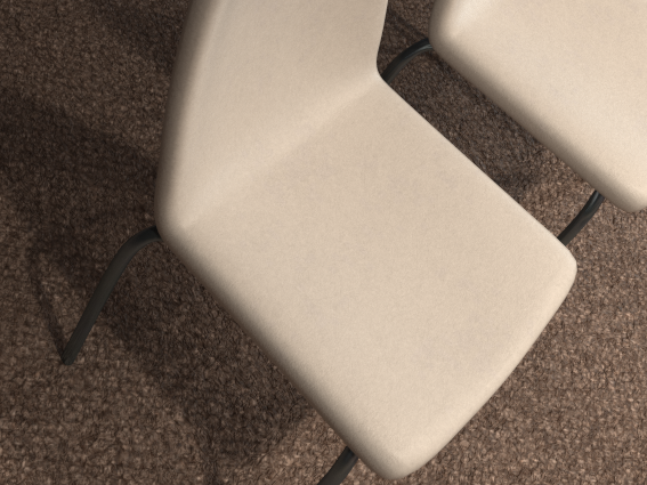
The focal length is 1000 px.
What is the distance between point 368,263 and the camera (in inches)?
52.6

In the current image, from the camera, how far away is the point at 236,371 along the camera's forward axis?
66.9 inches

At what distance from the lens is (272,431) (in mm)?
1673

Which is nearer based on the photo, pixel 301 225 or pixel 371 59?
pixel 301 225

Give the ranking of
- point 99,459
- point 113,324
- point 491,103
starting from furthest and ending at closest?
point 491,103
point 113,324
point 99,459

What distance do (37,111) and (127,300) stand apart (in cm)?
40

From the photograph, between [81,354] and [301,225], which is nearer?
[301,225]

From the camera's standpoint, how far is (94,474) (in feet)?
5.07

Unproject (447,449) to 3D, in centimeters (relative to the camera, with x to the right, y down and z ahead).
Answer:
(21, 34, 177)

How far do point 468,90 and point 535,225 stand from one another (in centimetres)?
82

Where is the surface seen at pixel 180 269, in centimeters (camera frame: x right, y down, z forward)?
(-25, 5, 175)

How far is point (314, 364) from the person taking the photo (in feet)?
4.00

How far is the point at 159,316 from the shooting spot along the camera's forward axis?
66.8 inches

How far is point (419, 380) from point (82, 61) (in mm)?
991

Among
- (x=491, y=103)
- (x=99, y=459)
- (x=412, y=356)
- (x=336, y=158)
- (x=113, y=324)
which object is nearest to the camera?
(x=412, y=356)

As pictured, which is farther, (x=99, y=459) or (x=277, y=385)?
(x=277, y=385)

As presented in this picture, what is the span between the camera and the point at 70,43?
1.89 metres

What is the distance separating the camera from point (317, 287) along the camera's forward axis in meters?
1.28

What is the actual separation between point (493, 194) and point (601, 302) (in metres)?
0.69

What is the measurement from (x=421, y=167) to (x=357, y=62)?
176 mm

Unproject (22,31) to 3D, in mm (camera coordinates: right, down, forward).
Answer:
(-580, -402, 1867)

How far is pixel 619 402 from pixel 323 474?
609 mm

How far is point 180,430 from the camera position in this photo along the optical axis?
1622 millimetres
